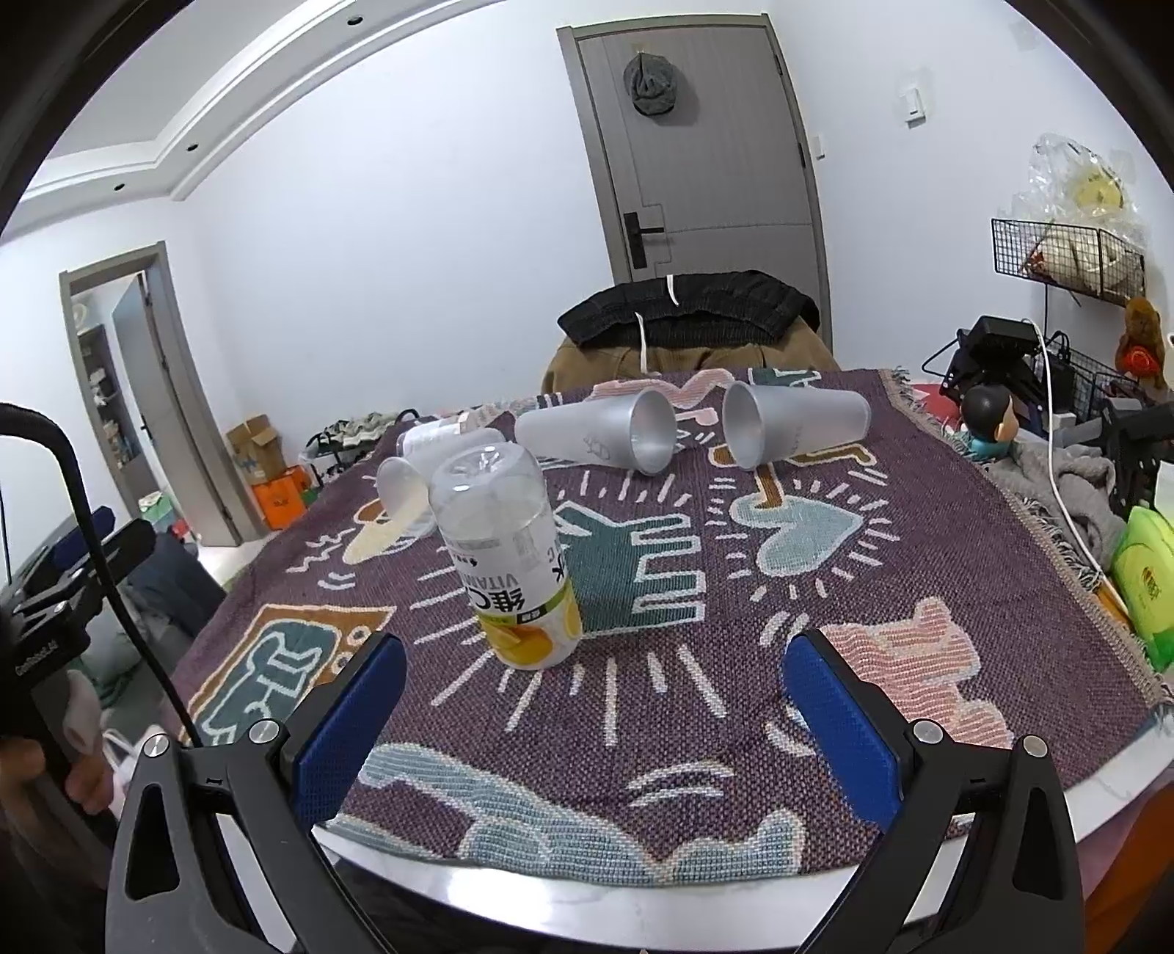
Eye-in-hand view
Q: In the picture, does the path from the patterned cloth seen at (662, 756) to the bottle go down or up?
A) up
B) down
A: A
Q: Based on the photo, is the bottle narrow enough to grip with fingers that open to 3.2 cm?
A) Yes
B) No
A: B
